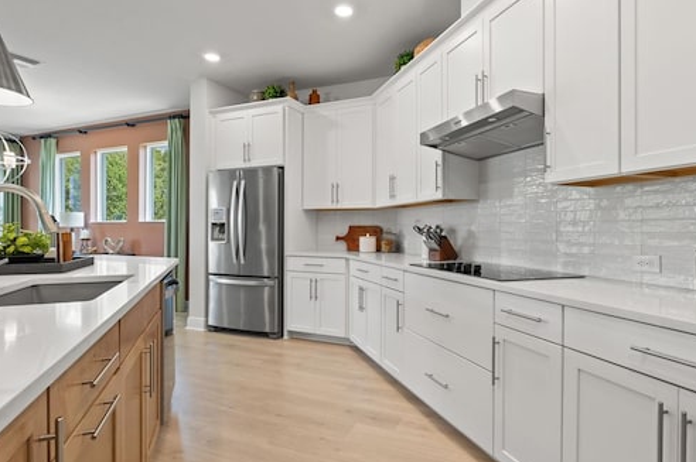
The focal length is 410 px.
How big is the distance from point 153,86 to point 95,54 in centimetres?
91

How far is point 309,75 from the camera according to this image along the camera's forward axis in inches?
178

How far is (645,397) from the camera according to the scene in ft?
3.76

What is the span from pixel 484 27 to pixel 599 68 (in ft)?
3.03

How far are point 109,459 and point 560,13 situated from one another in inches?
93.9

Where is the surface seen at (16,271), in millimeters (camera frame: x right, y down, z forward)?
(-1551, 192, 2064)

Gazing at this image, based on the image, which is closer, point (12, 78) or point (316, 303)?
point (12, 78)

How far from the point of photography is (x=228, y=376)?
317cm

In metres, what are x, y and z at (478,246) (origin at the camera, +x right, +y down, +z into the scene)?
(0.98, 0.12, 3.02)

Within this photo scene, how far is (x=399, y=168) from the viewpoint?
3564 millimetres

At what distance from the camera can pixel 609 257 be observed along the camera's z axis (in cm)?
194

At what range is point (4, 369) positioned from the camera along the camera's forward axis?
731mm

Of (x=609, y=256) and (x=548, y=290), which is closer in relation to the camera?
(x=548, y=290)

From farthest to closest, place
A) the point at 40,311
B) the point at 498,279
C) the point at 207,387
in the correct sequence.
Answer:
the point at 207,387 → the point at 498,279 → the point at 40,311

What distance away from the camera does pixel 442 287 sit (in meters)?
2.31

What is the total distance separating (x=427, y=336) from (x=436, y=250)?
846mm

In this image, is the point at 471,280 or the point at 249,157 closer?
the point at 471,280

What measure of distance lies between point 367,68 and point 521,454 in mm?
3767

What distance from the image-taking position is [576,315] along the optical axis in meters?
1.39

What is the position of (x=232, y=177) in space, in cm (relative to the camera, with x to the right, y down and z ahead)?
(-120, -57, 446)

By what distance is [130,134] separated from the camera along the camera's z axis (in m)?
6.48

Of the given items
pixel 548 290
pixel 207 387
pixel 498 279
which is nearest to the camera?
pixel 548 290

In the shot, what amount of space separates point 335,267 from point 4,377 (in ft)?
10.9
